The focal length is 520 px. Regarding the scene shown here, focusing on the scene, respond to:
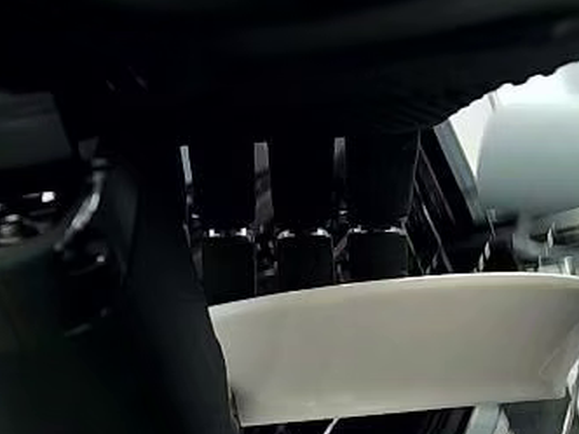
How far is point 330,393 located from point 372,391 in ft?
0.034

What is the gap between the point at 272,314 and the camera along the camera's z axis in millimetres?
110

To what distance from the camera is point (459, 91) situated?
0.068m

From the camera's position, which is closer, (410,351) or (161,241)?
(161,241)

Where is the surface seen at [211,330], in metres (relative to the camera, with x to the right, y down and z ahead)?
(-0.012, 0.017, 0.077)

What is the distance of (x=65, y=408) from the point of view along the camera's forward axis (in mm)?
60

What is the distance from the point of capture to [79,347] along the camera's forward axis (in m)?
0.057

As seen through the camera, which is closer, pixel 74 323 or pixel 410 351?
pixel 74 323

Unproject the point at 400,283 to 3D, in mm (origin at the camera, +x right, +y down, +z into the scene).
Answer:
(24, 15, 118)

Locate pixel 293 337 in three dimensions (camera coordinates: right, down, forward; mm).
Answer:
(1, 26, 112)

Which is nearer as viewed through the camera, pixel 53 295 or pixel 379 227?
pixel 53 295

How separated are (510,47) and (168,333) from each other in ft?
0.164

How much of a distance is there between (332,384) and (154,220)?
0.070m

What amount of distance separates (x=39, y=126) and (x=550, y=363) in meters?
0.127

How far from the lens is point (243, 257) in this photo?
0.445 ft

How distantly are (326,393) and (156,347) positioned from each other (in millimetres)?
65

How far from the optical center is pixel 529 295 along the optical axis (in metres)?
0.126

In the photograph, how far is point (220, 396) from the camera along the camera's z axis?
0.076 m

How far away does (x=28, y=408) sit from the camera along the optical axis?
0.059 meters

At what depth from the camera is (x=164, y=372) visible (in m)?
0.064

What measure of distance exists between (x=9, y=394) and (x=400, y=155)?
0.095m
